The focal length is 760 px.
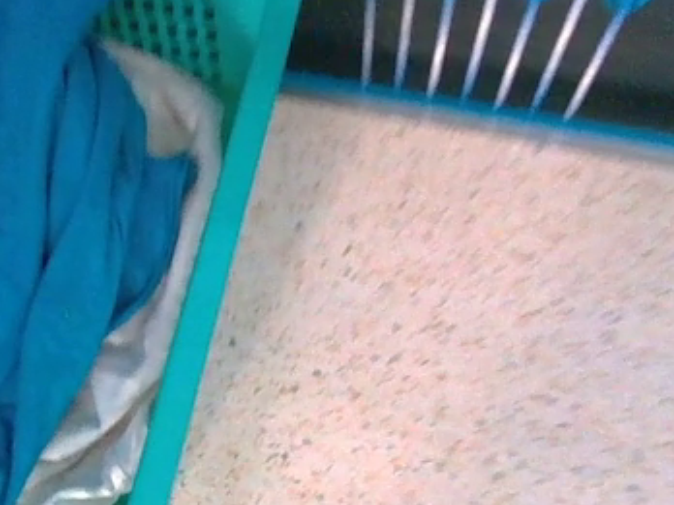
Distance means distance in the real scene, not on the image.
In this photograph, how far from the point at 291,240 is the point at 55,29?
155 millimetres

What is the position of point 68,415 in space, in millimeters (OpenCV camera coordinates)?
(-120, 73, 324)

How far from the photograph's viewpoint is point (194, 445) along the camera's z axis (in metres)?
0.355

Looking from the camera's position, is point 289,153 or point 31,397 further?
point 289,153

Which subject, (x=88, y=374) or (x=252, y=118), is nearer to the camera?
(x=252, y=118)

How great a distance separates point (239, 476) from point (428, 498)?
8.8 cm

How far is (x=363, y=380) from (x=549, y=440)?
88 millimetres

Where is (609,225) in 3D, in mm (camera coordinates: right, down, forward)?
(134, -13, 394)

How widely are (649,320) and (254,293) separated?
0.622 ft

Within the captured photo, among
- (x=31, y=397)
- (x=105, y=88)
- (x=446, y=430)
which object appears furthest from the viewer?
(x=446, y=430)

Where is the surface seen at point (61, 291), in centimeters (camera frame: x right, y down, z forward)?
(-11.5, 1.6, 30.4)

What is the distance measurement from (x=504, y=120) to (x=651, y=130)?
75 mm

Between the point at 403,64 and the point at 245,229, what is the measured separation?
0.401 ft

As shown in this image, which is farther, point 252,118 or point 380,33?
point 380,33

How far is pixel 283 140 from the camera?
0.414 m

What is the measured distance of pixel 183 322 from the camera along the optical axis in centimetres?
27.0

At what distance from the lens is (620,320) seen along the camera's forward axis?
1.235 feet

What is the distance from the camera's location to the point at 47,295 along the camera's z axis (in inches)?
11.92

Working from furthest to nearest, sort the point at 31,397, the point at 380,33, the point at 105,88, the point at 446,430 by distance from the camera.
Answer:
1. the point at 380,33
2. the point at 446,430
3. the point at 105,88
4. the point at 31,397

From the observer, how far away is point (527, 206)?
398mm

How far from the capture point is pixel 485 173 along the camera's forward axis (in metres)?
0.405

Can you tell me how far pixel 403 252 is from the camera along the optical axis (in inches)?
15.35

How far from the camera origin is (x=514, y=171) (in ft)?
1.329
